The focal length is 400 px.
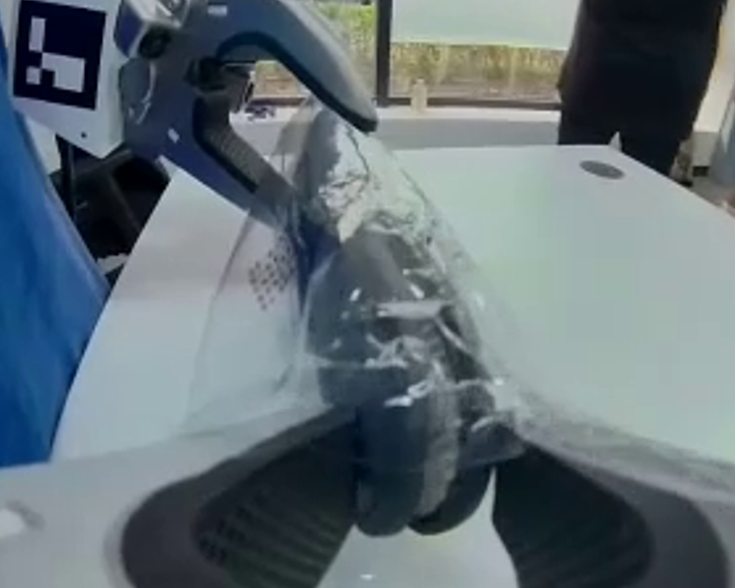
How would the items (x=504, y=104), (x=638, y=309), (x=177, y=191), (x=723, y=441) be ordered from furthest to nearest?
(x=504, y=104), (x=177, y=191), (x=638, y=309), (x=723, y=441)

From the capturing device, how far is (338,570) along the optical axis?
0.156 m

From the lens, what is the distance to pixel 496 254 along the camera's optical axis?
309 millimetres

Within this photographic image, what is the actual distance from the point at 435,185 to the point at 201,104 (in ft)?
0.879

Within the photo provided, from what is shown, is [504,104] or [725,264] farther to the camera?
[504,104]

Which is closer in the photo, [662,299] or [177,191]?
[662,299]

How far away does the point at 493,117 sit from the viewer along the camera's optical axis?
2084 millimetres

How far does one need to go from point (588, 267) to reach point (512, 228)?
0.260 ft

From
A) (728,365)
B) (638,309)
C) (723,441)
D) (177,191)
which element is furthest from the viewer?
(177,191)

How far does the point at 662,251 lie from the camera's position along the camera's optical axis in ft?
1.012

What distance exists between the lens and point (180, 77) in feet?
0.603

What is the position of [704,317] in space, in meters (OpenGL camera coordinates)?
(0.252, -0.029, -0.241)

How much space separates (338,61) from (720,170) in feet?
11.371

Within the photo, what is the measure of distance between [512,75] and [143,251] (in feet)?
8.313

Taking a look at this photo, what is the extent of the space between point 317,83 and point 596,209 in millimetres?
327

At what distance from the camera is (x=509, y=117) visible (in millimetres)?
2096

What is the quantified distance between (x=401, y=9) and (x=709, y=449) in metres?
2.336

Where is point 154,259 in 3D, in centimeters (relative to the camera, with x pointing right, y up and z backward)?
(-16.7, 2.2, -29.8)

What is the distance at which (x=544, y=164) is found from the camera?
45.8cm

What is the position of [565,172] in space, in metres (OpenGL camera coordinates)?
(0.246, 0.147, -0.439)

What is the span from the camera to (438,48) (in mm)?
2001

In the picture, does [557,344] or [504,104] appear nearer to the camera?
[557,344]

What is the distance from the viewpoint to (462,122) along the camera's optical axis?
2015 mm
